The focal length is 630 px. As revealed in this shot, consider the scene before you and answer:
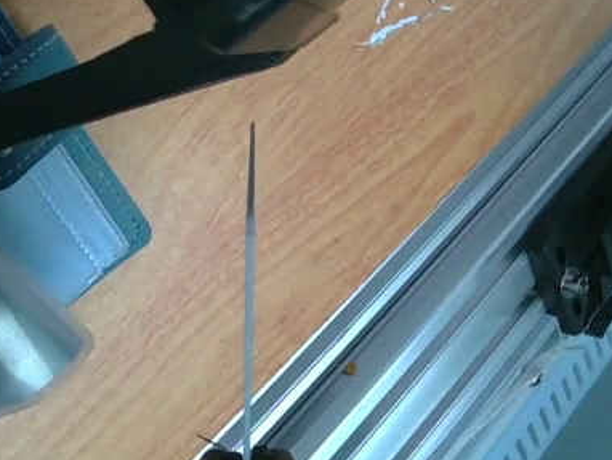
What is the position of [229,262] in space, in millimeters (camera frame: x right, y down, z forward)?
(-25, 10, 203)

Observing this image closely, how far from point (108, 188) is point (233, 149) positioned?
0.045 meters

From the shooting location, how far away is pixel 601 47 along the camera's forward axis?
1.053 feet

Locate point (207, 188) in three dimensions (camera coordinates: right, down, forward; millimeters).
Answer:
(-31, -13, 193)

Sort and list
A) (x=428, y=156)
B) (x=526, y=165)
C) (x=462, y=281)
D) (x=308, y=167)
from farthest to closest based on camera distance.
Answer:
(x=526, y=165) → (x=462, y=281) → (x=428, y=156) → (x=308, y=167)

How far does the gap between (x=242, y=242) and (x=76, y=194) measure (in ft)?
0.206

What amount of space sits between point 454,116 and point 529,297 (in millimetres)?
106

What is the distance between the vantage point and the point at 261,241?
21.0 centimetres

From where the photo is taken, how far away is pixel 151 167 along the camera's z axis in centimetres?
18.0

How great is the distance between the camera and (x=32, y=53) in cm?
13.6

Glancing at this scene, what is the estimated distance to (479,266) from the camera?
286mm

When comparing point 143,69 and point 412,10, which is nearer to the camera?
point 143,69

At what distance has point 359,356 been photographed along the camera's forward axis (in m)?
0.262

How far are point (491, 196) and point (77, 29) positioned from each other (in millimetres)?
200

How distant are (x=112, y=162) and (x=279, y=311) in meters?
0.081

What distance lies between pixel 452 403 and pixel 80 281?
191 millimetres

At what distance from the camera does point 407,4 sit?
0.234 metres

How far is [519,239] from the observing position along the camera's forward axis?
302mm

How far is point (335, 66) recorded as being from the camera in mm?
217

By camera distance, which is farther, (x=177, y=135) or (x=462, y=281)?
(x=462, y=281)

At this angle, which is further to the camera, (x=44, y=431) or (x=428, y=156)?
(x=428, y=156)

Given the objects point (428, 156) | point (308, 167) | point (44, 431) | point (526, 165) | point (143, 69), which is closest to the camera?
point (143, 69)

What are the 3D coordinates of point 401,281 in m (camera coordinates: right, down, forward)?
(0.039, 0.022, 0.268)
